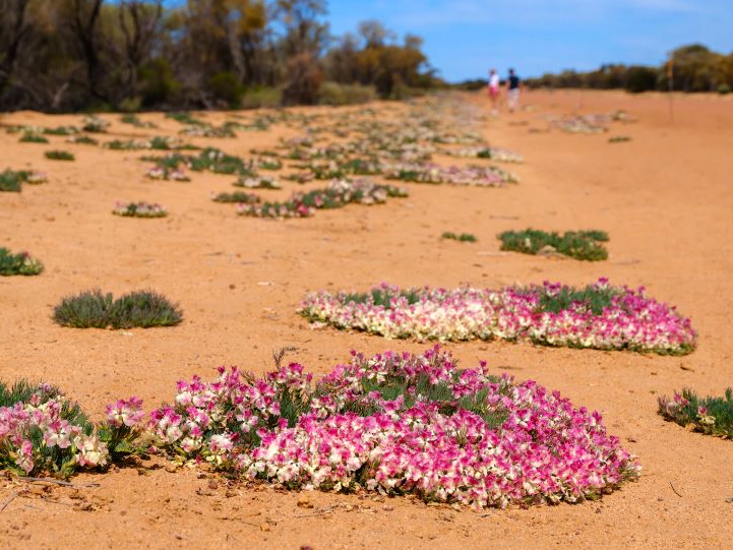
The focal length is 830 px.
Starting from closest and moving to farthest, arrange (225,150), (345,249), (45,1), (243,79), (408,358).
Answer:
(408,358) → (345,249) → (225,150) → (45,1) → (243,79)

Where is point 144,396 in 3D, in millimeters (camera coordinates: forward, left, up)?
(5276, 1413, -778)

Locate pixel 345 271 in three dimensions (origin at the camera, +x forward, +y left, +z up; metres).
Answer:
(9.66, 0.25, 0.04)

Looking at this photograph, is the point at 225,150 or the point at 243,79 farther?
the point at 243,79

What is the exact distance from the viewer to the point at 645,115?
47.6 meters

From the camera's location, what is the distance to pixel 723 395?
6291 millimetres

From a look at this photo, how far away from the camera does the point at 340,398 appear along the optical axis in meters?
4.86

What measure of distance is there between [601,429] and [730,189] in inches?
588

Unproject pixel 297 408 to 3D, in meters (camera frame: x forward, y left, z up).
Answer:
(4.81, 0.40, -0.77)

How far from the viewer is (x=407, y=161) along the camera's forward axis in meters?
22.0

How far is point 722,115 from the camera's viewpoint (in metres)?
40.2

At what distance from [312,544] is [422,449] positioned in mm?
921

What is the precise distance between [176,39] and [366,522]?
4962 centimetres

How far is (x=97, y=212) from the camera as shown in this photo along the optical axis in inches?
479

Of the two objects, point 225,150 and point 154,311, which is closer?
point 154,311

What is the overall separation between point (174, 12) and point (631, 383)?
155ft

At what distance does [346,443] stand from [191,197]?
1051 centimetres

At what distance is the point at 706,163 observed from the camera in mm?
22934

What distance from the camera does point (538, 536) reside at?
13.4 feet

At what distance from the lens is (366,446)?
4450mm

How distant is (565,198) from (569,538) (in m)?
14.5

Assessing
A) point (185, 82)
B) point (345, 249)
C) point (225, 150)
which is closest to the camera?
point (345, 249)

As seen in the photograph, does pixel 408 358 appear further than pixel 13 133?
No
